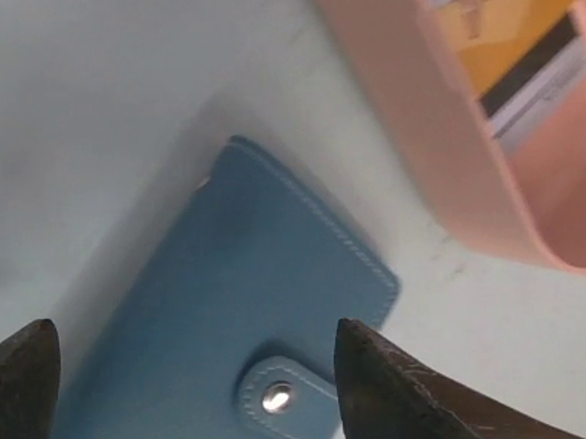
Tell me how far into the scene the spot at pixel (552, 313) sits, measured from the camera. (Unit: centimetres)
about 26.6 centimetres
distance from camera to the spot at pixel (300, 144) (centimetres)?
about 19.6 centimetres
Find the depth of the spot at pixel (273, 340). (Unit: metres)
about 0.178 metres
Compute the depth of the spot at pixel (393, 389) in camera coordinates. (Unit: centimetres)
about 10.6 centimetres
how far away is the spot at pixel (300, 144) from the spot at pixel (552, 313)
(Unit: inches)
about 5.3 inches
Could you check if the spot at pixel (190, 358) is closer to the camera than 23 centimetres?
yes
